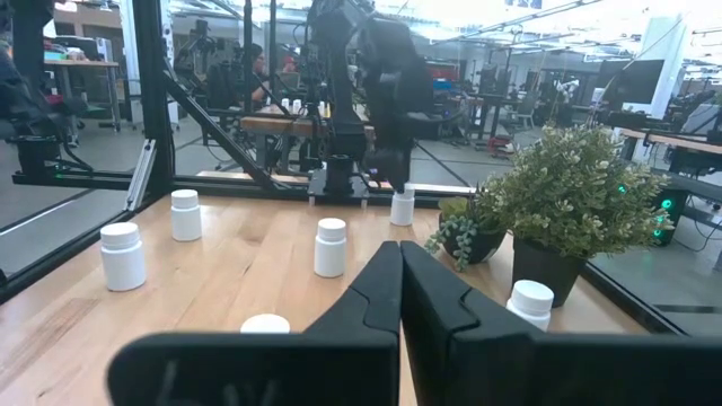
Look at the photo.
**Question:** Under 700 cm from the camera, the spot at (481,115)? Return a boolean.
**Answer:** true

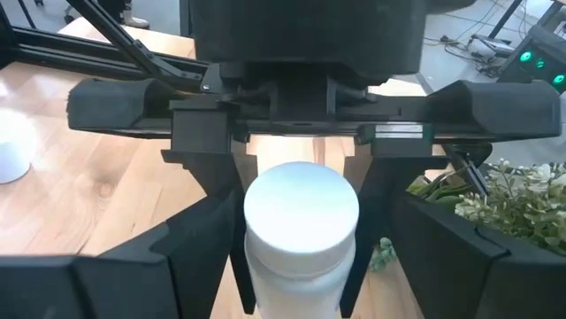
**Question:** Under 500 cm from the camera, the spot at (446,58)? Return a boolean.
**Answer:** true

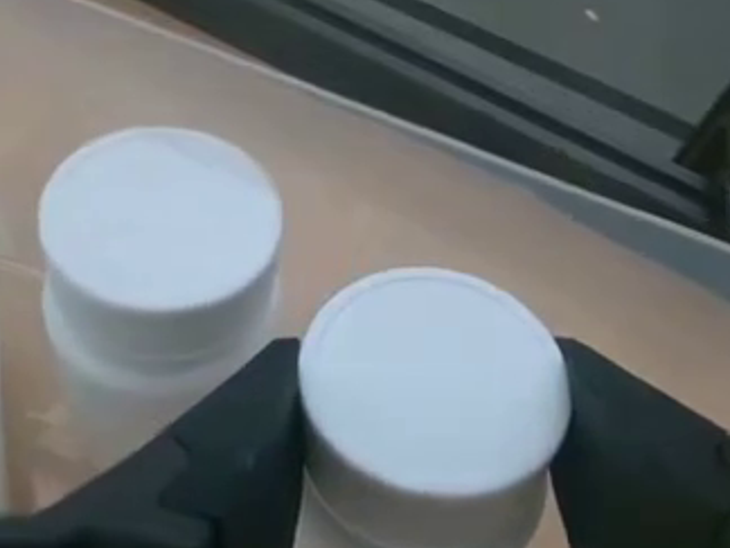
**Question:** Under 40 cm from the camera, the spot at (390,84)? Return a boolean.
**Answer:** true

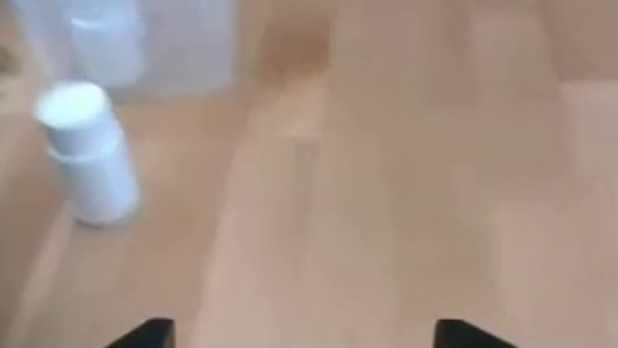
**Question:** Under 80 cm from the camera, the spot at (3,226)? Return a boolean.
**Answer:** true

